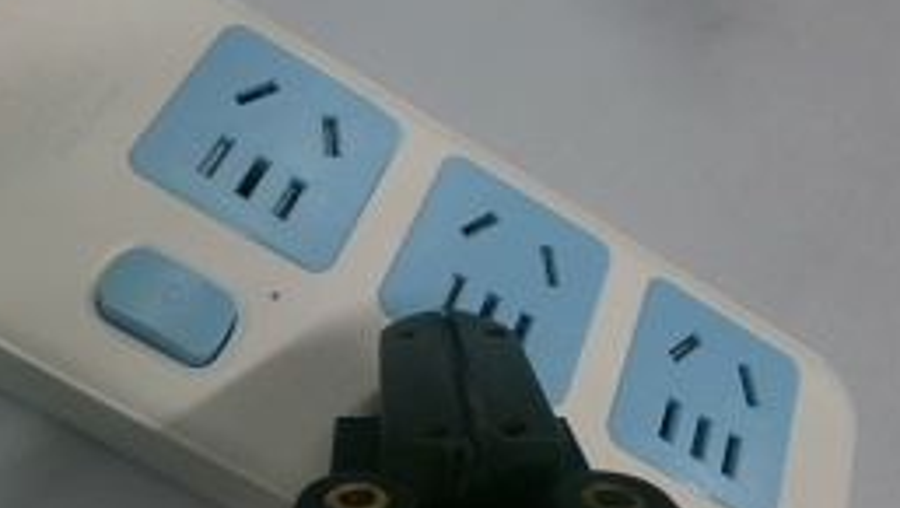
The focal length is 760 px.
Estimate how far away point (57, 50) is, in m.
0.113
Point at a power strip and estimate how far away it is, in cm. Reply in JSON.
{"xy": [127, 201], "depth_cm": 10.9}
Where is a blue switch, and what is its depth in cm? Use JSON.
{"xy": [162, 303], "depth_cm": 10.5}
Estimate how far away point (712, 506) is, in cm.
12.2
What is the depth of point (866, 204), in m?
0.207
